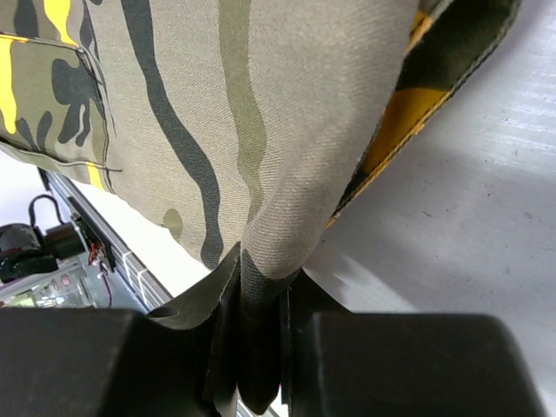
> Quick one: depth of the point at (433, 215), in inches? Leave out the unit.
4.5
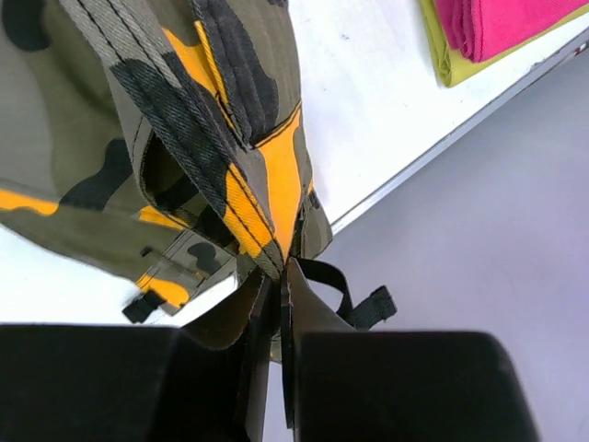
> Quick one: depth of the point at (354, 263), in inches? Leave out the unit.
13.2
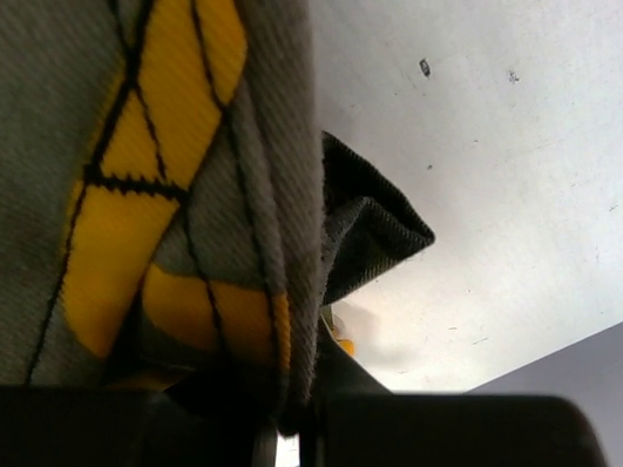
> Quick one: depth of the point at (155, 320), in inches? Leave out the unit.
3.7
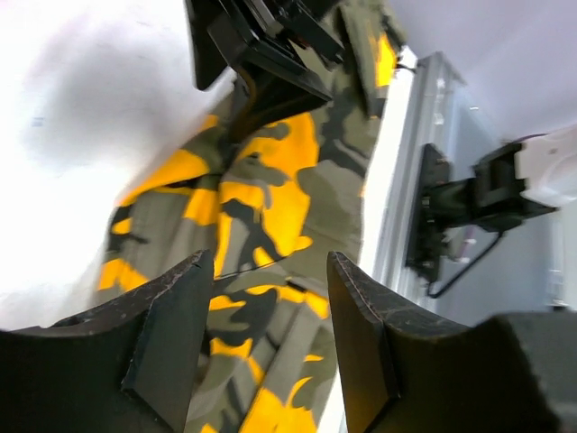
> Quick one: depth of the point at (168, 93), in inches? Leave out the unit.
11.5
